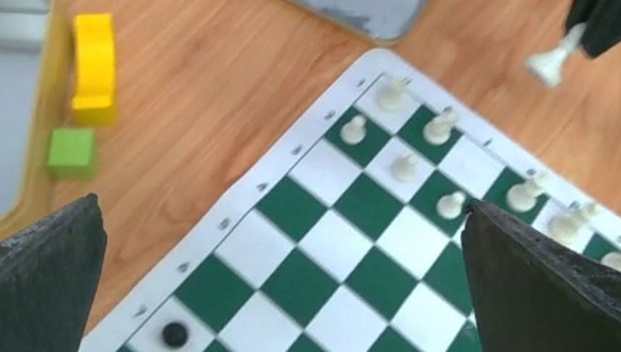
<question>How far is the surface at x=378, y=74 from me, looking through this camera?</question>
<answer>Maybe 467 millimetres.</answer>
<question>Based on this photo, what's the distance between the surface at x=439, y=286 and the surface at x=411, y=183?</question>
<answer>I'd say 72 millimetres.</answer>
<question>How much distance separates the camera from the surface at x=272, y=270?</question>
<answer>Looks like 396 millimetres.</answer>
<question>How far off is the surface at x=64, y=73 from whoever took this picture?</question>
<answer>Roughly 412 millimetres from the viewpoint.</answer>
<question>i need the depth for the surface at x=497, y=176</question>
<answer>Its depth is about 446 millimetres.</answer>
